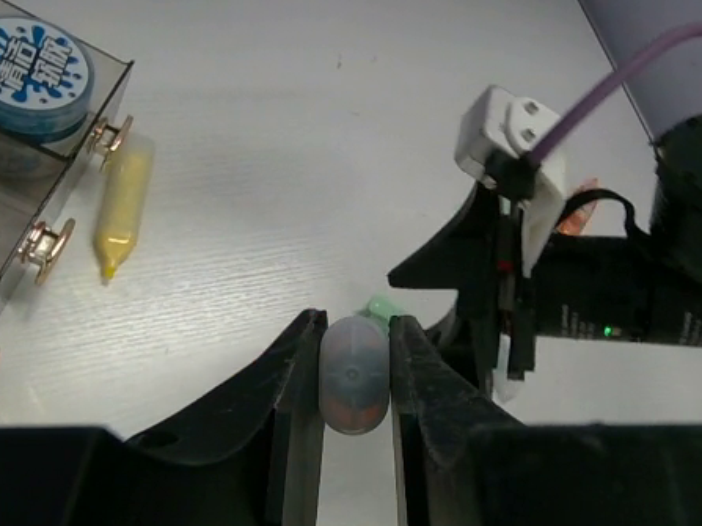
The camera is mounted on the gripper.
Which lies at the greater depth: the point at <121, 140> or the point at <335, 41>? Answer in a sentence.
The more distant is the point at <335, 41>.
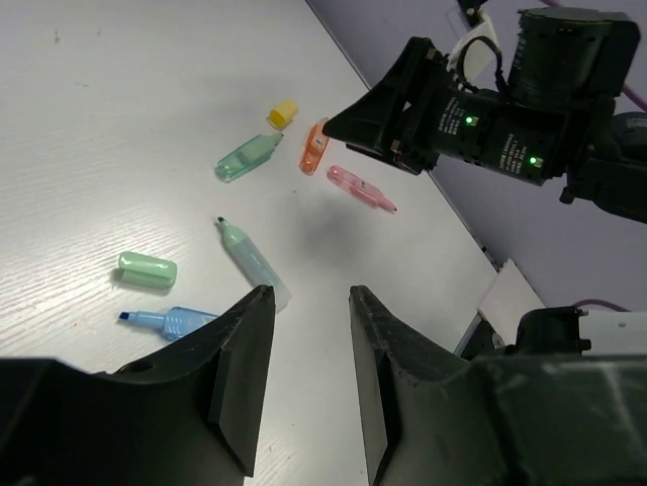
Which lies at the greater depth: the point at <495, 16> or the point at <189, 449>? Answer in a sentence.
The more distant is the point at <495, 16>.
